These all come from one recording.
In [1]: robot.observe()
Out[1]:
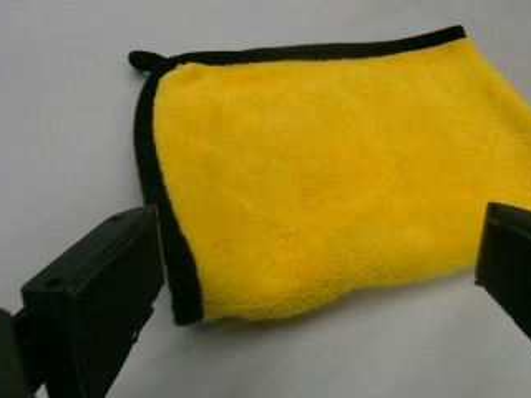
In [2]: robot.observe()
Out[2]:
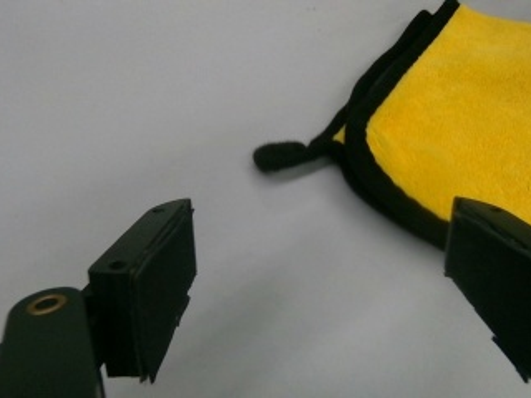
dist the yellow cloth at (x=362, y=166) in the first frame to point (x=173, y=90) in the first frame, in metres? Approximately 0.098 m
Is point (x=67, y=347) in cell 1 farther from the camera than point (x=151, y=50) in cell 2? No
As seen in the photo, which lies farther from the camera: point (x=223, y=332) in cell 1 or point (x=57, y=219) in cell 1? Point (x=57, y=219) in cell 1
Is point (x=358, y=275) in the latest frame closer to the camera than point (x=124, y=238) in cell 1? No
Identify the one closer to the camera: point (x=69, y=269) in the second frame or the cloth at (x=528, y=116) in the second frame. Point (x=69, y=269) in the second frame
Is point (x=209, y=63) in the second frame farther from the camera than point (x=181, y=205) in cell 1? Yes
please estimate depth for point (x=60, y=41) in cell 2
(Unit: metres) Approximately 0.227 m
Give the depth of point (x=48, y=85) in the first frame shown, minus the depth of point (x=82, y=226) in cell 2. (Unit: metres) 0.059 m
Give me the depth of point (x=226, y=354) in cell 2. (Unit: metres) Approximately 0.133 m
